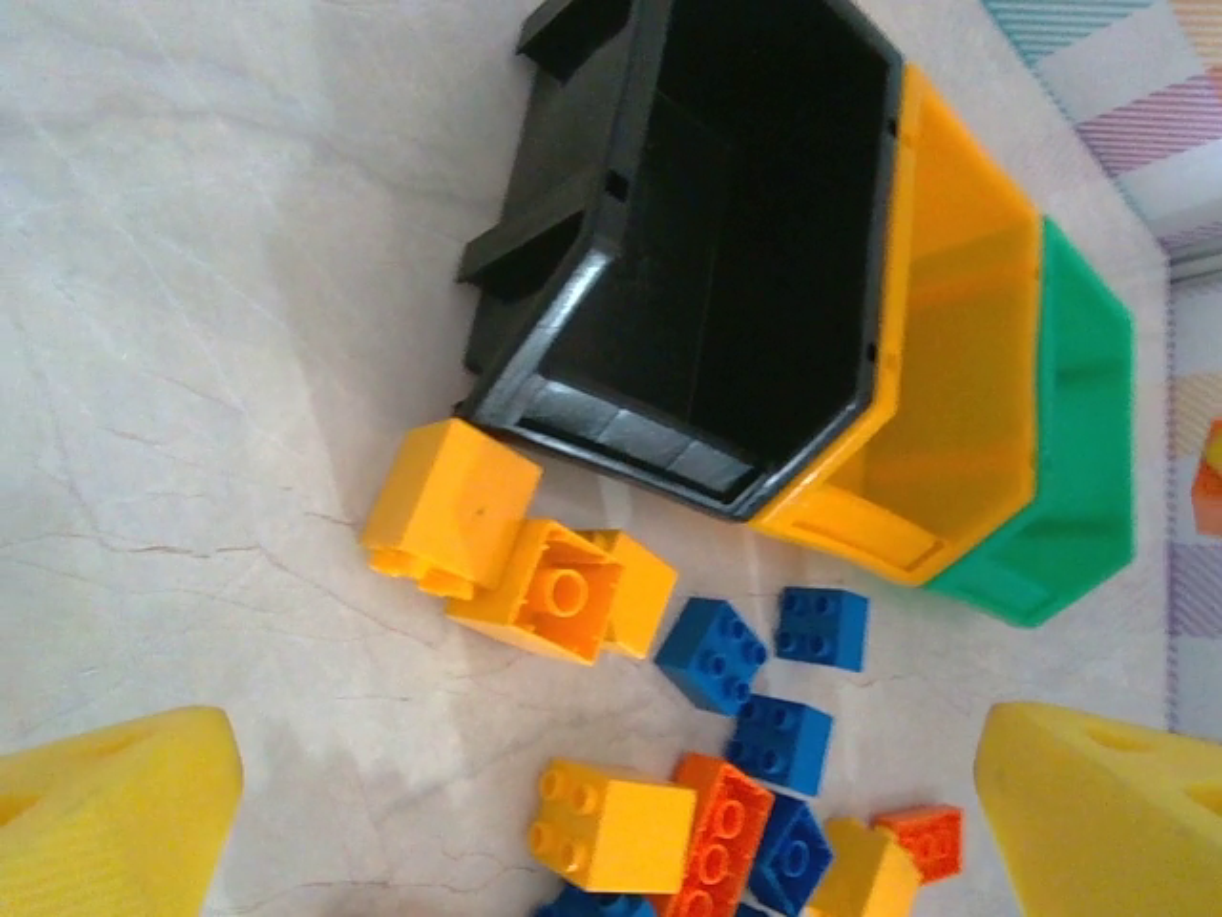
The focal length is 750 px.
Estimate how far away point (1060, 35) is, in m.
0.56
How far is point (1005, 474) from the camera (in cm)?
31.9
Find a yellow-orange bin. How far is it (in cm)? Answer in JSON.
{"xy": [930, 469], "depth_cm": 34.6}
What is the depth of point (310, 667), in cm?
20.5
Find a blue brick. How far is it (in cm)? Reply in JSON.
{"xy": [711, 654], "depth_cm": 26.9}
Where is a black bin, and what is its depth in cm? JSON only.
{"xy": [676, 272], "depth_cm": 30.3}
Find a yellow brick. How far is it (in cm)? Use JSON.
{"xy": [613, 830], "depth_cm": 22.6}
